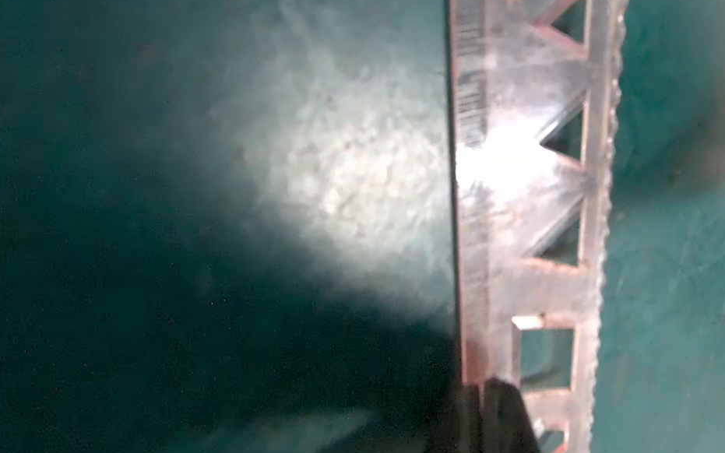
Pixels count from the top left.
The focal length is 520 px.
Q1. Give the depth of the spot at pixel x=437, y=82 relative to the camera.
A1. 7 centimetres

Q2. What's the length of the vector from the spot at pixel x=437, y=82 to the spot at pixel x=646, y=36?
A2. 5 centimetres

Q3. Which one is deeper in the image, the spot at pixel x=467, y=128 or the spot at pixel x=625, y=152?
A3. the spot at pixel x=625, y=152

